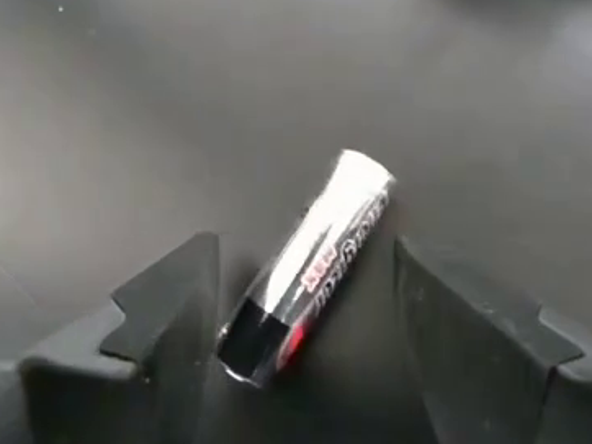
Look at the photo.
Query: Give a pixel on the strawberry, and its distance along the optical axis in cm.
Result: Can't see any strawberry.
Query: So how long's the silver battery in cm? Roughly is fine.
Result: 5
